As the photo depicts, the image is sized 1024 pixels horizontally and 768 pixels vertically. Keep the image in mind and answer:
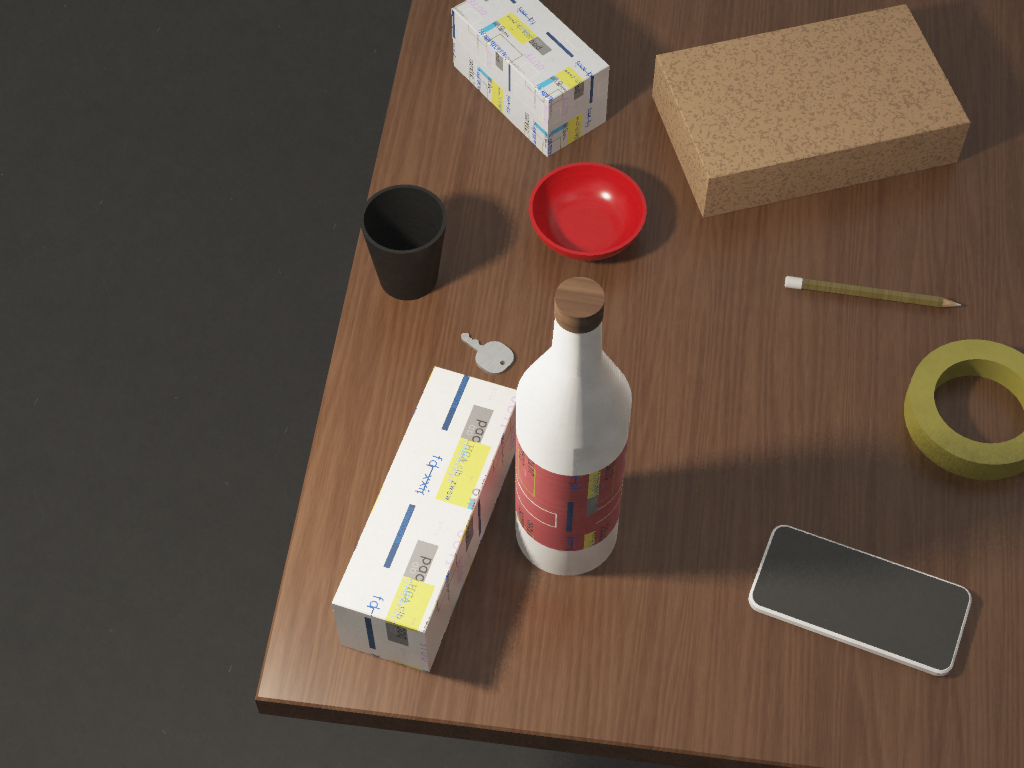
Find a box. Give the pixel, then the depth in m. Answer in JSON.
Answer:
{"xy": [531, 69], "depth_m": 1.435}

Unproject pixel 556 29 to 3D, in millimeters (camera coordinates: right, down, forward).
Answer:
(38, -300, 1459)

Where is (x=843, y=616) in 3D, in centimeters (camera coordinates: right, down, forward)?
(23.8, 16.7, 123.9)

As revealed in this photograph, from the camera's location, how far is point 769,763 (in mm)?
1191

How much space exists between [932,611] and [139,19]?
1.644 m

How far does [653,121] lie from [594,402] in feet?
1.570

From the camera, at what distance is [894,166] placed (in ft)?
4.771

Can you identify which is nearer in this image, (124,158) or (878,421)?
(878,421)

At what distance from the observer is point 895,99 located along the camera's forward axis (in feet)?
4.734

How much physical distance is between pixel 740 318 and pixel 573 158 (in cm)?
21.2

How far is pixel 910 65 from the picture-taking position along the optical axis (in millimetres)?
1463

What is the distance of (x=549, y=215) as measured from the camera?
1434 mm

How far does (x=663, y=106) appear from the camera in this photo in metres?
1.485

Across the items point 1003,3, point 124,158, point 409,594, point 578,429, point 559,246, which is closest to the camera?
point 578,429

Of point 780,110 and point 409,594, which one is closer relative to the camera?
point 409,594

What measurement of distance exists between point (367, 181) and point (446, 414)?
3.644 ft

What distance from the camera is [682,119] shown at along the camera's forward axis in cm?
143.5

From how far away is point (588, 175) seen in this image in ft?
4.728
